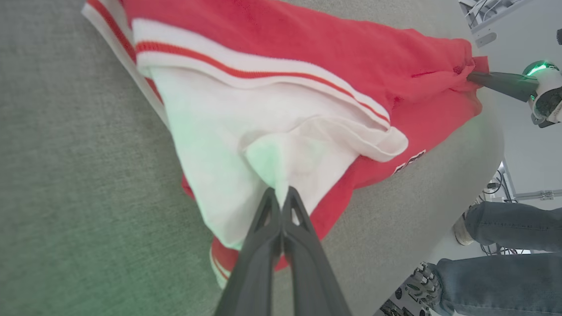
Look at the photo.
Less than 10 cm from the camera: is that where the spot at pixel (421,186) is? no
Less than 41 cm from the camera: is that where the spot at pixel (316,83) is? yes
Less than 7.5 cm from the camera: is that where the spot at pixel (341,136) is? no
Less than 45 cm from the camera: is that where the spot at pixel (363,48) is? yes
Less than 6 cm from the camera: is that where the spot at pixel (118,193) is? no
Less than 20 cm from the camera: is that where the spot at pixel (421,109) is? no
